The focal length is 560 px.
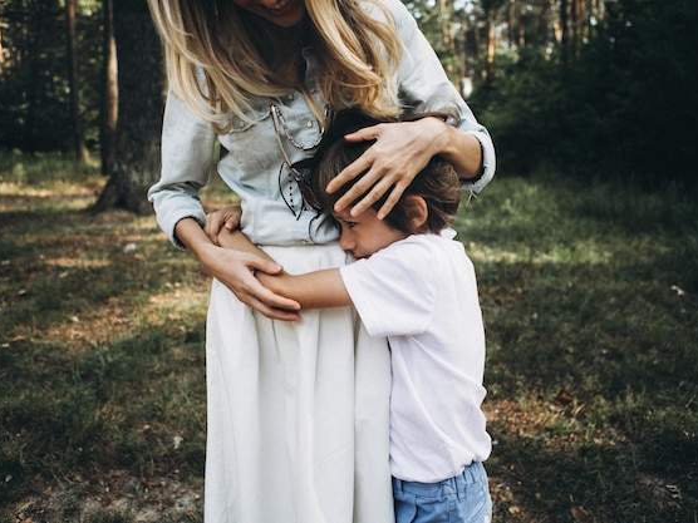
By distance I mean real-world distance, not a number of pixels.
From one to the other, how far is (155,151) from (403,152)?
731 cm

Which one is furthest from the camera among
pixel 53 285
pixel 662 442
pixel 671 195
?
pixel 671 195

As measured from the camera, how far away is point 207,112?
1395mm

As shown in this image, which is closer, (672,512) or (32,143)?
(672,512)

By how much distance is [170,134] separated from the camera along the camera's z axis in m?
1.51

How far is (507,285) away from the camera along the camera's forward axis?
16.6ft

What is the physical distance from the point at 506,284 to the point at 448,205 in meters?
3.85

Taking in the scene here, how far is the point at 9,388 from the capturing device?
10.8ft

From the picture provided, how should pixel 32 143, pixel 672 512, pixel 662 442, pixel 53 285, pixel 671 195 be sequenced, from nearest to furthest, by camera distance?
pixel 672 512 → pixel 662 442 → pixel 53 285 → pixel 671 195 → pixel 32 143

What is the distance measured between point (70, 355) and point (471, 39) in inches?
1554

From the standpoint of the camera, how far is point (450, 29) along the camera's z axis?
3169 centimetres

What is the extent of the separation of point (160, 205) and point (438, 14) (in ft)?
41.8

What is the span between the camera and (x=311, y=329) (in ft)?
4.54

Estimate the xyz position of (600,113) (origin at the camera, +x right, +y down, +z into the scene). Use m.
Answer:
(4.32, -2.54, 9.68)

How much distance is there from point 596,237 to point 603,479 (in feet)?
14.6

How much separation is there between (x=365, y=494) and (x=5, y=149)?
19470 millimetres

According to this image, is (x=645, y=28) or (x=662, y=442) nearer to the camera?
(x=662, y=442)

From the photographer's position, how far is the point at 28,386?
3339mm

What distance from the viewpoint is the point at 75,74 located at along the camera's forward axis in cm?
1627

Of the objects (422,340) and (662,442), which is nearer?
(422,340)

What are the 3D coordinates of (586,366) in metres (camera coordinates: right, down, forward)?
(1.53, 0.68, 3.63)

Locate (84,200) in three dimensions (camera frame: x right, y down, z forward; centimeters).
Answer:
(-453, -105, 959)

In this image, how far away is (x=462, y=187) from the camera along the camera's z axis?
154 centimetres
